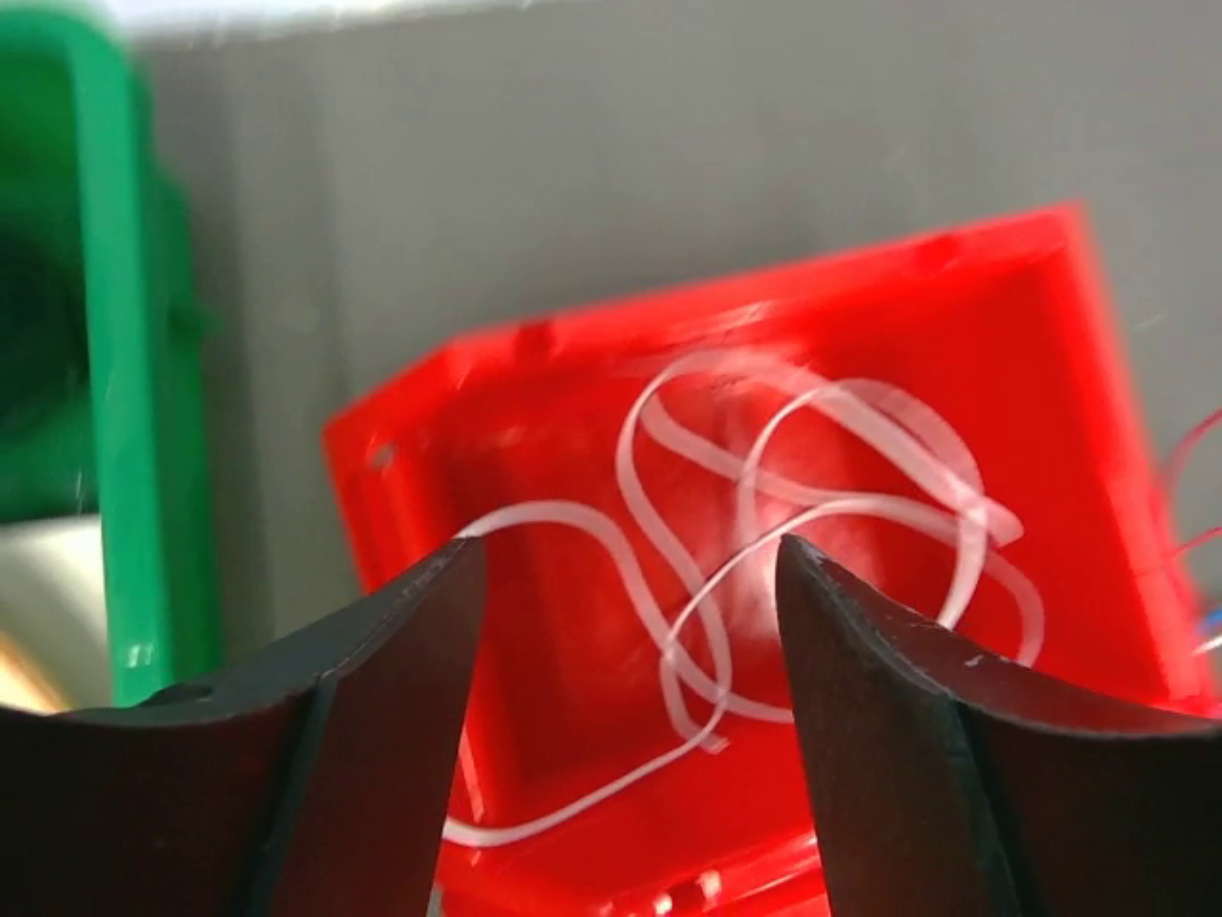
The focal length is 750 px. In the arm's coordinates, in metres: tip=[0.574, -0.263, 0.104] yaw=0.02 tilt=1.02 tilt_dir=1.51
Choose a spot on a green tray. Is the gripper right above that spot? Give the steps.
Green tray: pixel (104, 438)
Going straight down, the gripper lands at: (596, 558)
Gap right in the picture: about -0.106 m
Gap up in the picture: about 0.024 m
Picture right, in the arm's axes = (cos(yaw), sin(yaw)) = (cos(0.02), sin(0.02)) = (1.000, 0.020)
Picture up, in the arm's axes = (-sin(yaw), cos(yaw)) = (-0.020, 1.000)
Move = gap right * picture right + gap up * picture up = -0.106 * (1.000, 0.020) + 0.024 * (-0.020, 1.000) = (-0.106, 0.022) m
Target = tip + move = (0.574, -0.263) + (-0.106, 0.022) = (0.468, -0.241) m
Length of the move = sqrt((-0.106)^2 + 0.022^2) = 0.108 m
Lined up (within 0.02 m)? 0.108 >= 0.02, so no
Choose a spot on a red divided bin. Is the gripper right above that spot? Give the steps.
Red divided bin: pixel (986, 319)
Going straight down, the gripper lands at: (596, 558)
Gap right in the picture: about 0.092 m
Gap up in the picture: about 0.058 m
Picture right, in the arm's axes = (cos(yaw), sin(yaw)) = (cos(0.02), sin(0.02)) = (1.000, 0.020)
Picture up, in the arm's axes = (-sin(yaw), cos(yaw)) = (-0.020, 1.000)
Move = gap right * picture right + gap up * picture up = 0.092 * (1.000, 0.020) + 0.058 * (-0.020, 1.000) = (0.091, 0.060) m
Target = tip + move = (0.574, -0.263) + (0.091, 0.060) = (0.665, -0.203) m
Length of the move = sqrt(0.091^2 + 0.060^2) = 0.109 m
Lined up (within 0.02 m)? 0.109 >= 0.02, so no
